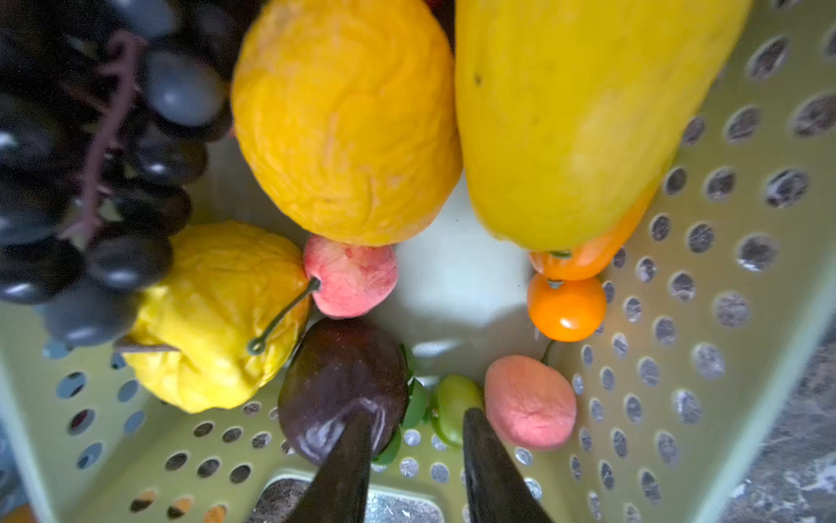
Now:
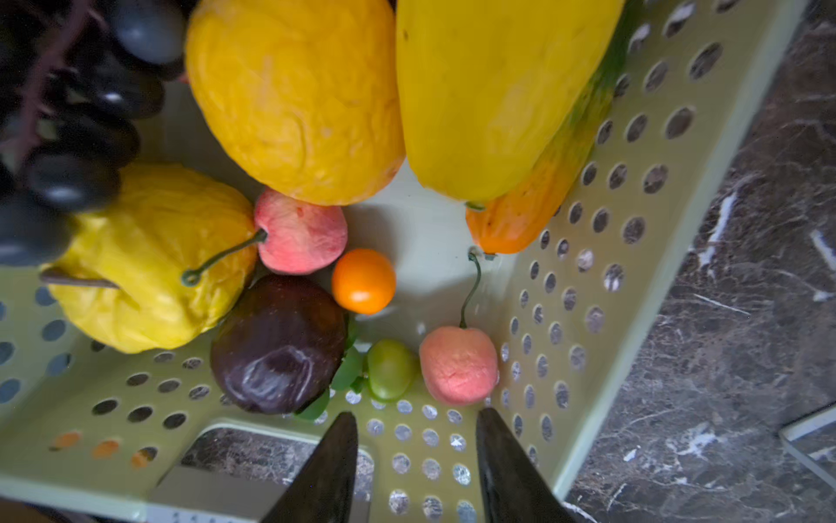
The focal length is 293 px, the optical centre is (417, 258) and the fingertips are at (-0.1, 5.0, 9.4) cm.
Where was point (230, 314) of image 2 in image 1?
[292, 370]
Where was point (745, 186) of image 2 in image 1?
out of view
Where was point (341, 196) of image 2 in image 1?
[397, 236]
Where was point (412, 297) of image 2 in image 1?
[469, 326]
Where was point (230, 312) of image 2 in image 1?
[288, 367]
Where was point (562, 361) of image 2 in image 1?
[663, 406]
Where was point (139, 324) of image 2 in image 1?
[201, 386]
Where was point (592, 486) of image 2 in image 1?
out of view
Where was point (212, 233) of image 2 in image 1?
[265, 289]
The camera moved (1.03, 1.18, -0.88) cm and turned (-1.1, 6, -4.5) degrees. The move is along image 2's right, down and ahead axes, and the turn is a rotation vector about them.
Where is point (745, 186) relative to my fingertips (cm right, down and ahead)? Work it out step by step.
Same point in image 1: out of view, so can't triangulate
Depth ≈ 15.7 cm
Right of the camera ≈ 17.6 cm
Down from the camera ≈ -3.6 cm
Offset = (right, down, depth) - fingertips = (17.6, -3.6, 15.7) - (-0.1, 5.0, 9.4) = (17.7, -8.6, 6.3) cm
If I closed now, would that point be between the fingertips? no
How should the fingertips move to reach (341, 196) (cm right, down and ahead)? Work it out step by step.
Same point in image 1: (397, 236)
Lens distortion: small
Corrected for the turn = (397, 236) rotated by (1.1, -6, 4.5) degrees = (368, 227)
Parallax in y = 227 - 196 = 31 px
Pixels from centre = 227 - 258 = -31 px
Depth = (focal length × move down - pixels from centre × move ahead) / parallax = (293 × 1.18 - (-31) × (-0.88)) / 31 = (345.74 - 27.28) / 31 = 318.46 / 31 = 10.3 cm
Right of the camera ≈ -2.7 cm
Down from the camera ≈ -2.0 cm
Offset = (right, down, depth) - fingertips = (-2.7, -2.0, 10.3) - (-0.1, 5.0, 9.4) = (-2.6, -7.0, 0.9) cm
If I closed now, would that point be between the fingertips? no
